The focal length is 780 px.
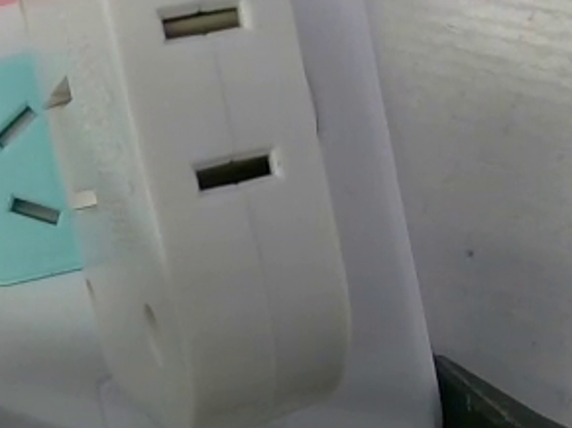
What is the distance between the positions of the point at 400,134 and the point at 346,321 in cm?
6.9

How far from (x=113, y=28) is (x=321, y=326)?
0.038 meters

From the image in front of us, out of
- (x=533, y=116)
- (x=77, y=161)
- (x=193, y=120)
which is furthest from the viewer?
(x=533, y=116)

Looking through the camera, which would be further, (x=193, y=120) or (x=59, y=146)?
(x=59, y=146)

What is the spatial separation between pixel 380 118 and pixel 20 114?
0.184 feet

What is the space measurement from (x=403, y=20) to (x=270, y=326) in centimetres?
8.2

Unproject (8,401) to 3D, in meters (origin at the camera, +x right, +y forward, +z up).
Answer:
(-0.044, 0.117, -0.030)

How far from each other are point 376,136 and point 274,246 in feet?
0.153

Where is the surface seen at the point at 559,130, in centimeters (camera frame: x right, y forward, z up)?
(4.7, 14.3, 1.4)

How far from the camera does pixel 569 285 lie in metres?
0.145

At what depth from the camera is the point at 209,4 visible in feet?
0.264

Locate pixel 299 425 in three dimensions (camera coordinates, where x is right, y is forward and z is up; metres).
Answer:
(0.002, 0.121, -0.033)

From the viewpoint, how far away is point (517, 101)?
0.144 m

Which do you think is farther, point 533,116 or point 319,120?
point 533,116

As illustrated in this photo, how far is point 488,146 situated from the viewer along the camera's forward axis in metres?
0.146

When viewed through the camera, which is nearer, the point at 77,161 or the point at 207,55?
the point at 207,55

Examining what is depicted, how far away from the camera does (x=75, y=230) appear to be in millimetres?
118

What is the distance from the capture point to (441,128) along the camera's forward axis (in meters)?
0.147

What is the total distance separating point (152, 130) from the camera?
3.12 inches

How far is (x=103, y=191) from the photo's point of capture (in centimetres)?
9.7

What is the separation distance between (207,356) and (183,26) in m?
0.034

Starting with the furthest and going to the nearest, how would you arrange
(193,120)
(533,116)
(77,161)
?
(533,116), (77,161), (193,120)

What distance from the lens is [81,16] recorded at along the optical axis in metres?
0.086
